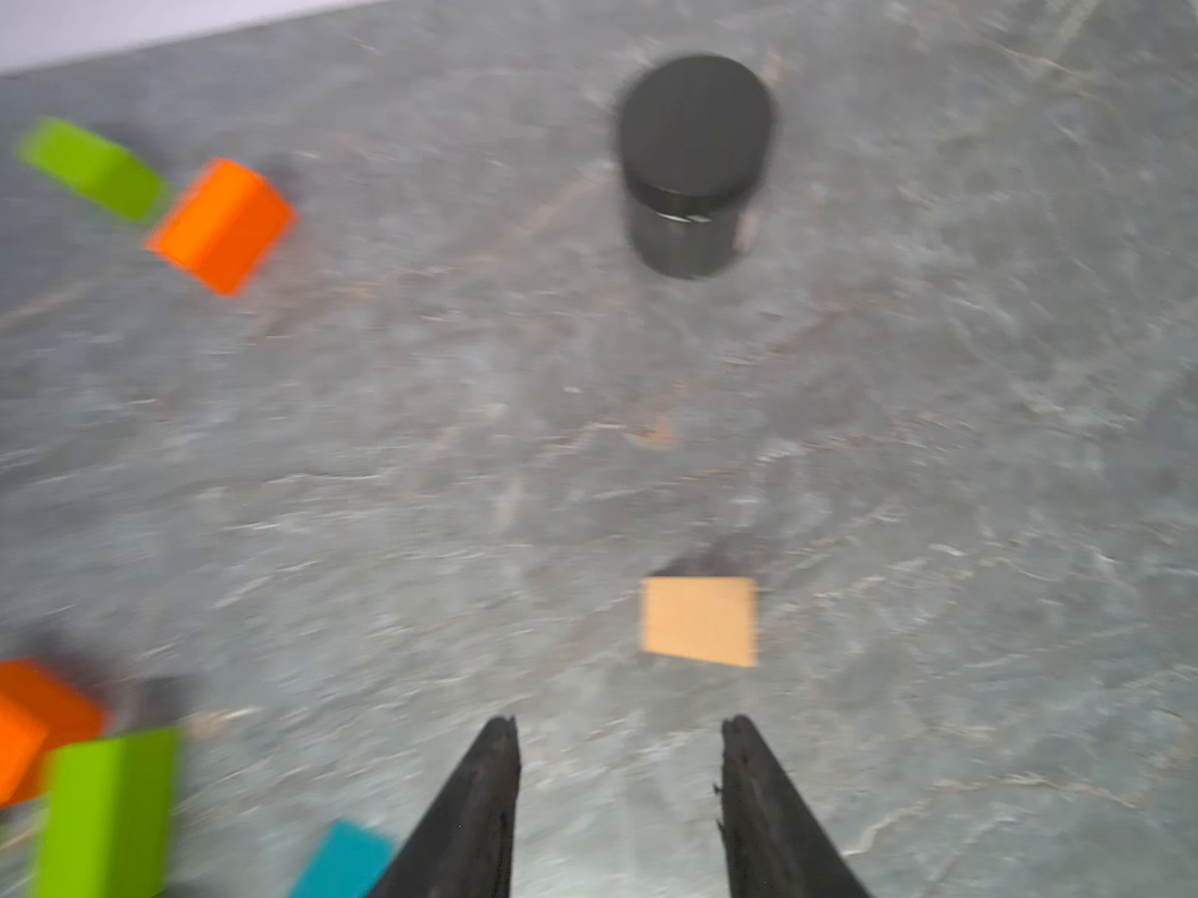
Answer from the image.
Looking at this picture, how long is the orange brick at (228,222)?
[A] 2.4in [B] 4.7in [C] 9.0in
A

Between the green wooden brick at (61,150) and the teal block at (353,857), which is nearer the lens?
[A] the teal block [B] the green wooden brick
A

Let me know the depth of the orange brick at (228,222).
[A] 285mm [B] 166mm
A

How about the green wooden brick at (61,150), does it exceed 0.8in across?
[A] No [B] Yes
B

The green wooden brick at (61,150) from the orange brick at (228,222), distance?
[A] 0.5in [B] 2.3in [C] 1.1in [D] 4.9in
D

